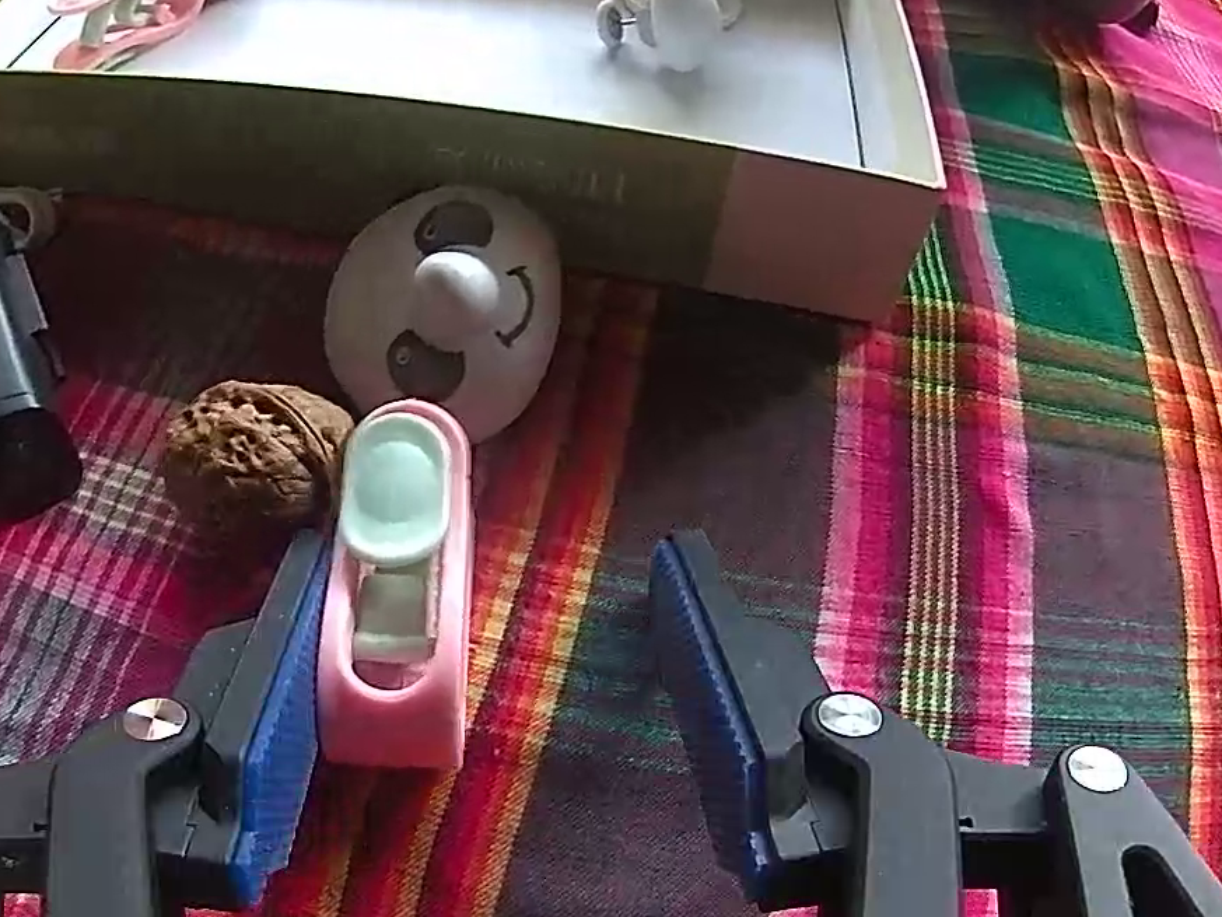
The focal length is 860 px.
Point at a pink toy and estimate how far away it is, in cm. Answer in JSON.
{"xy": [394, 604], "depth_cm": 10.5}
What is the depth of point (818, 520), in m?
0.13
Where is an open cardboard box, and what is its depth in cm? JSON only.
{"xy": [359, 142], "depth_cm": 15.3}
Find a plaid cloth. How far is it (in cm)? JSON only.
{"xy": [1198, 380], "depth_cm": 14.6}
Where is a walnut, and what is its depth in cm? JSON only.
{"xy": [247, 471], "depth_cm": 11.7}
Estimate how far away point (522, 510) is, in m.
0.14
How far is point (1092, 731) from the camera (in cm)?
10.5
